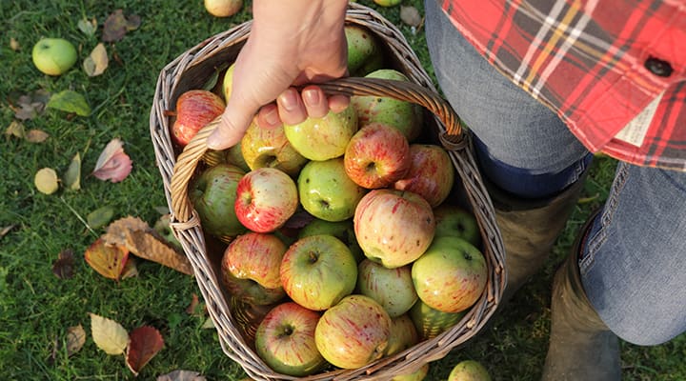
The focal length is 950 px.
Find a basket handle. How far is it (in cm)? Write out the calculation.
Position in the image: (330, 89)
Edge pixels: (172, 174), (435, 94)
Span in the image = √((435 − 172)² + (174 − 94)²) = 275 px
Real span ≈ 25.7 cm
Depth = focal length × real span ÷ span in the image = 950 × 25.7 ÷ 275 = 88.8 cm
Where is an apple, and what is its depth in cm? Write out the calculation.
Position in the image: (393, 227)
Edge pixels: (354, 215), (433, 237)
Span in the image = √((433 − 354)² + (237 − 215)²) = 82 px
Real span ≈ 7.9 cm
Depth = focal length × real span ÷ span in the image = 950 × 7.9 ÷ 82 = 91.5 cm
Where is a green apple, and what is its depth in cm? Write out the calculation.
Position in the image: (450, 274)
Edge pixels: (426, 303), (474, 246)
Span in the image = √((474 − 426)² + (303 − 246)²) = 75 px
Real span ≈ 7.3 cm
Depth = focal length × real span ÷ span in the image = 950 × 7.3 ÷ 75 = 92.5 cm
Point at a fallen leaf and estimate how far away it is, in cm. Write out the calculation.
Position in the image: (142, 347)
Edge pixels: (131, 370), (153, 328)
Span in the image = √((153 − 131)² + (370 − 328)²) = 47 px
Real span ≈ 5.9 cm
Depth = focal length × real span ÷ span in the image = 950 × 5.9 ÷ 47 = 119.3 cm
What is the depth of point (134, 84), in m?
1.353
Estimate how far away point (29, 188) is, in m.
1.276
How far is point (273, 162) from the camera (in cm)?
103.5
